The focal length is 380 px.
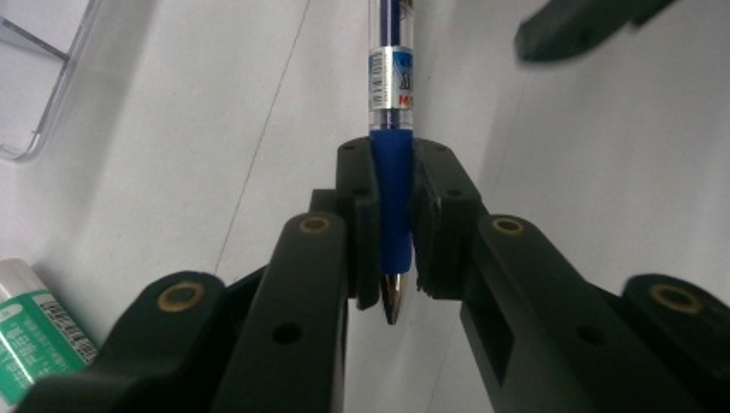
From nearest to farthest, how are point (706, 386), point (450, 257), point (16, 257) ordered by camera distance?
1. point (706, 386)
2. point (450, 257)
3. point (16, 257)

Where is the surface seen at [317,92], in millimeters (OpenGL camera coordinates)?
(-19, 45, -147)

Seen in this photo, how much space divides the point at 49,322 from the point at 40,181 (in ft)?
0.180

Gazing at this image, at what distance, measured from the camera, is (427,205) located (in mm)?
83

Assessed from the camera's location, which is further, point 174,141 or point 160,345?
point 174,141

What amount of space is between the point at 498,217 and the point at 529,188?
0.079 m

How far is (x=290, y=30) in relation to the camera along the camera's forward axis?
148 mm

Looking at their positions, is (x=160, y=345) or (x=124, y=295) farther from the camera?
(x=124, y=295)

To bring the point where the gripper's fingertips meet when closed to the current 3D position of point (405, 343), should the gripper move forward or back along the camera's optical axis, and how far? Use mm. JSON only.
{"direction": "forward", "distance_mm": 34}

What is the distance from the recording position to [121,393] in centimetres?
3.9

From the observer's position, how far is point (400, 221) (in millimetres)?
99

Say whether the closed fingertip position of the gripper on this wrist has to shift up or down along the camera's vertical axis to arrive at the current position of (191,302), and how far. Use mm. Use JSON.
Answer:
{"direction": "down", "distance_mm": 20}

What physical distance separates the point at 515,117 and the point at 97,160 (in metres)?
0.164

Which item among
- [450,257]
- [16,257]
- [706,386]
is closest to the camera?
[706,386]

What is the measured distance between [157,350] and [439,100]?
0.130 meters

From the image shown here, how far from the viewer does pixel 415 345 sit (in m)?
0.142

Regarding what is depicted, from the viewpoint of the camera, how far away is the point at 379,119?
3.60 inches

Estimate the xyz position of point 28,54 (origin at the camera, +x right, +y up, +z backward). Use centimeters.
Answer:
(-13.0, 5.9, -14.4)

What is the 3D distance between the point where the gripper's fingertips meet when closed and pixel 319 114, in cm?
5.5

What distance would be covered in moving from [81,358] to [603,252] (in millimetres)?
192

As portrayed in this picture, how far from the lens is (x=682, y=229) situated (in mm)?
148

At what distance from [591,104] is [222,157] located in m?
0.148

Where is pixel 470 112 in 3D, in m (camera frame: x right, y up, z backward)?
(0.042, 0.037, -0.149)

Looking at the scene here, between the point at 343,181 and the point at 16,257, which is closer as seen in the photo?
the point at 343,181

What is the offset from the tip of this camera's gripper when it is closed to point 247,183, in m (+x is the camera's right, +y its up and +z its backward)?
(-0.050, 0.004, -0.036)

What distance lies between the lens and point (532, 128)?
14.9 centimetres

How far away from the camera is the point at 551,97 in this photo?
150 millimetres
